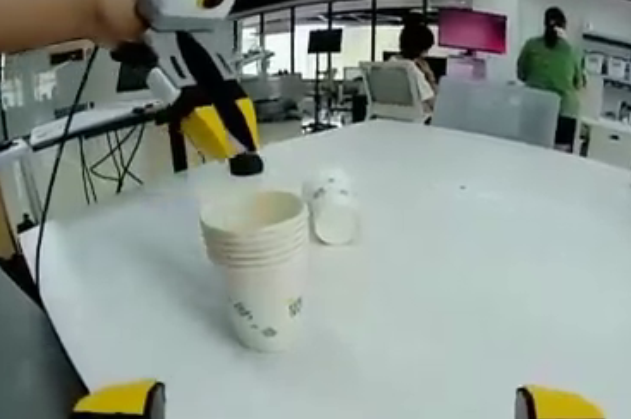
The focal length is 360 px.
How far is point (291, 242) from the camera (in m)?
0.227
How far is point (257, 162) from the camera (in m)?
0.681
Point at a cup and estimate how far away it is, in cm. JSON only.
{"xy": [257, 232], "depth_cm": 21.1}
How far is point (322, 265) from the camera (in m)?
0.384
